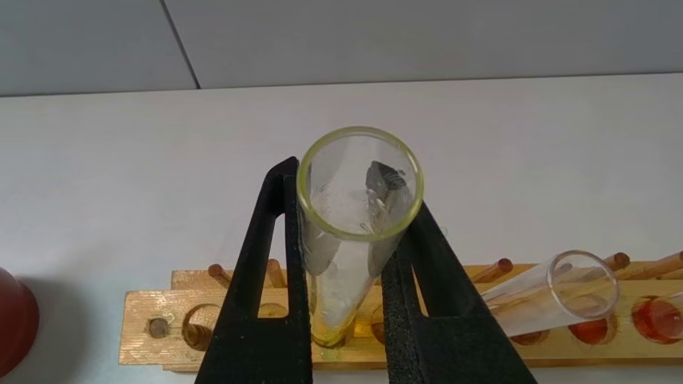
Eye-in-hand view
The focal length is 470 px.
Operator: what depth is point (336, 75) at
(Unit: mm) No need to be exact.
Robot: 375 millimetres, roughly.
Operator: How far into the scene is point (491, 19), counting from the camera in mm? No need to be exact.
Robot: The camera is 325 millimetres from point (491, 19).
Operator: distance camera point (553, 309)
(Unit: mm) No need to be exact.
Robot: Depth: 131 millimetres.
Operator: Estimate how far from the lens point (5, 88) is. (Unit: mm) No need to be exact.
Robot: Approximately 366 millimetres.
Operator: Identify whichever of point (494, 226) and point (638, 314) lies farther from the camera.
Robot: Point (494, 226) is the more distant one.
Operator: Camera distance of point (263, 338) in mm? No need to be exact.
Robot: Around 78 millimetres.
